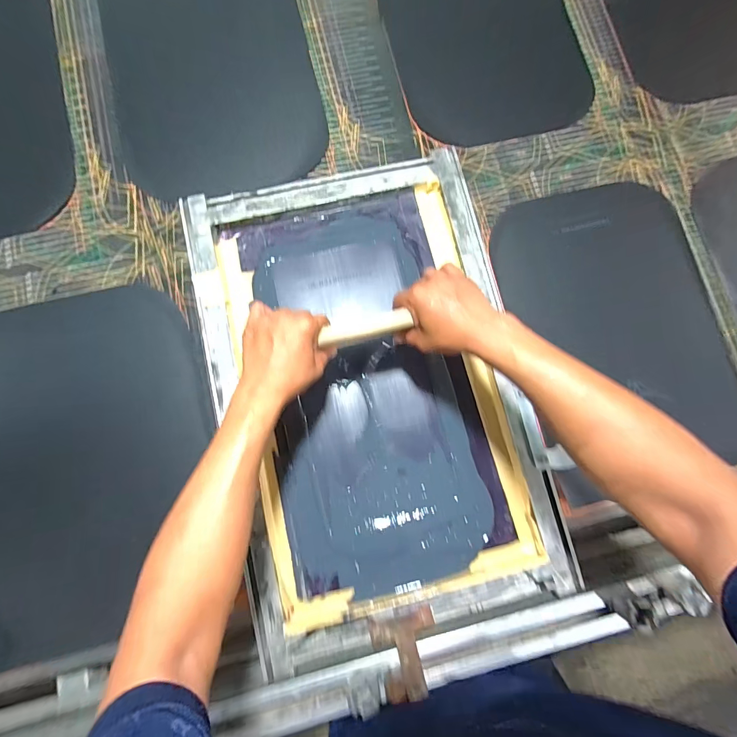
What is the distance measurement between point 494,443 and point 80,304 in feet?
2.11

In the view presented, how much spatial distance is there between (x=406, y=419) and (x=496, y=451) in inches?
5.48

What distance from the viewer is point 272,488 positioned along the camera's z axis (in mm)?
510

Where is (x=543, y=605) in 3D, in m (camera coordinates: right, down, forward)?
(0.232, 0.314, 0.490)

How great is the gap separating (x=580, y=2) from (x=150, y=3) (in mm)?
748

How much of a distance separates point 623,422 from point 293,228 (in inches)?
19.50

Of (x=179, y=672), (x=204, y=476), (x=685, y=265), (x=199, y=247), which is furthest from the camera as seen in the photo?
(x=685, y=265)

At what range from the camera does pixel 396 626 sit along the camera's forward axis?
467mm

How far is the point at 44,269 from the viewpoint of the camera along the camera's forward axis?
1.803 feet

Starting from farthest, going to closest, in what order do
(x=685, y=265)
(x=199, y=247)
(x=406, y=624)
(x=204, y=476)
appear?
(x=685, y=265) > (x=199, y=247) > (x=406, y=624) > (x=204, y=476)

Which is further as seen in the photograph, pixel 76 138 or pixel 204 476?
pixel 76 138

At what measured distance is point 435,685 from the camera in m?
0.46

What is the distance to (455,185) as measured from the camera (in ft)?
1.84

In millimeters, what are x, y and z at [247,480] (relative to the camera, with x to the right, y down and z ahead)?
(-108, 100, 332)

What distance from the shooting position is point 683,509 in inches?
10.12

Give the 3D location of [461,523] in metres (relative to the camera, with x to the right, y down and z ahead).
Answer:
(0.129, 0.215, 0.512)

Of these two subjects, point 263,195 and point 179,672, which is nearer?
point 179,672

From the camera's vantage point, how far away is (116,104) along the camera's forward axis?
58.9 centimetres

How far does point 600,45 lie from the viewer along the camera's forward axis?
2.104 ft

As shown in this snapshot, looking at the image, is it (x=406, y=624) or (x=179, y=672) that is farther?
(x=406, y=624)

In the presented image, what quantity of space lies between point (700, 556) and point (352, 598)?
1.289 feet

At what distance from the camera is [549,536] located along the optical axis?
19.58 inches

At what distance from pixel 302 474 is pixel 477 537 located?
0.26m
